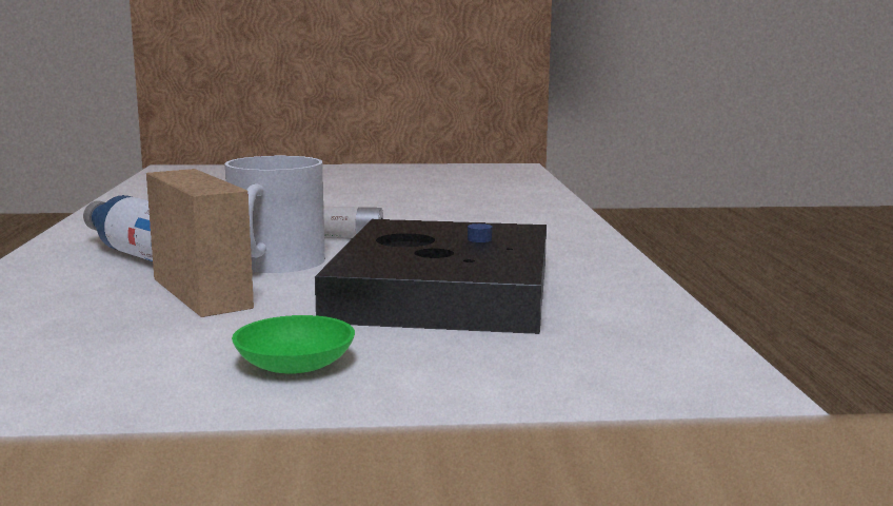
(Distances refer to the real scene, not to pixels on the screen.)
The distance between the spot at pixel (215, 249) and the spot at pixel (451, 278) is 18 cm.
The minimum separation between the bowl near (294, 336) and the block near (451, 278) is 4 cm.
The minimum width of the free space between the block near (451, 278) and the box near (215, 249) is 6 cm.
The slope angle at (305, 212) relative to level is 90°.
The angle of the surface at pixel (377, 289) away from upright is 0°.
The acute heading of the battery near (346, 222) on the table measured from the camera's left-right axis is 5°.
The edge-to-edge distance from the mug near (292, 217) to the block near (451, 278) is 4 cm.
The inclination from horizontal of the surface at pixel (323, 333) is 50°.
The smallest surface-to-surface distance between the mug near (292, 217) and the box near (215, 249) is 2 cm.
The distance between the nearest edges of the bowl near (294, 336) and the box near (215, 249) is 9 cm.
